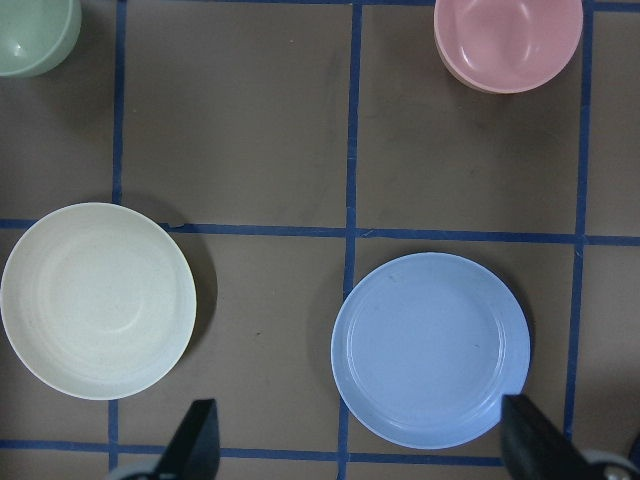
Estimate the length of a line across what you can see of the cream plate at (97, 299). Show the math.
Real size ≈ 20.3 cm
Edges: (98, 203), (98, 400)
Apparent size = 400 - 203 = 197 px
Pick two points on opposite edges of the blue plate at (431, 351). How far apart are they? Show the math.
Real size ≈ 20.4 cm
Edges: (369, 430), (489, 270)
Apparent size = √((489 - 369)² + (430 - 270)²) = 200 px
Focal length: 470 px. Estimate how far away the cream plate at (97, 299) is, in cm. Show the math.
Distance = focal length × real size / apparent size = 470 × 20.3 / 197 = 48.4 cm
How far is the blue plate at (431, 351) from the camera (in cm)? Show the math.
Distance = focal length × real size / apparent size = 470 × 20.4 / 200 = 47.9 cm
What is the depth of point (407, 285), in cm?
48.4
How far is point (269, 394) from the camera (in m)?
0.499
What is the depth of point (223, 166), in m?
0.489
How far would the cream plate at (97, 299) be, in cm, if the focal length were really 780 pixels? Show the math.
Distance = focal length × real size / apparent size = 780 × 20.3 / 197 = 80.4 cm
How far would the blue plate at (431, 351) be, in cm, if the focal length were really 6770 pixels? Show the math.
Distance = focal length × real size / apparent size = 6770 × 20.4 / 200 = 690.5 cm
